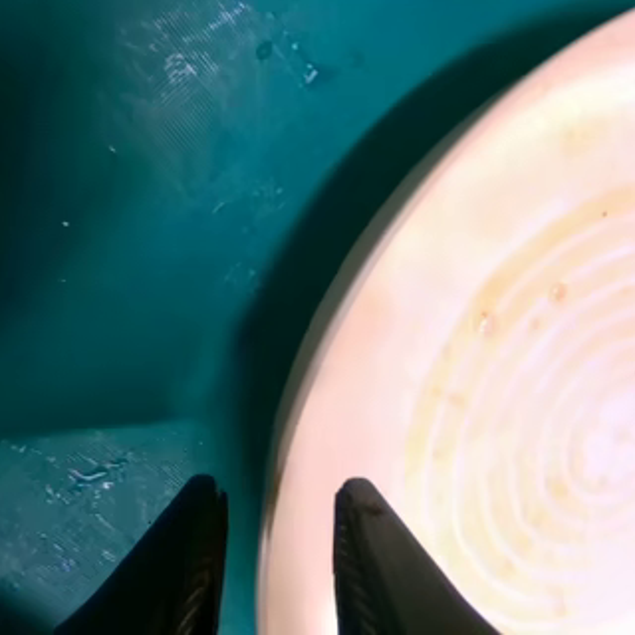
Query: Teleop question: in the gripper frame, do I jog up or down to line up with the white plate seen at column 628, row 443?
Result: Down.
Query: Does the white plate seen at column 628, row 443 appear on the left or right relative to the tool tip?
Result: Right.
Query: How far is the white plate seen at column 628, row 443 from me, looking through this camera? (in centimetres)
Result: 14.6 centimetres.
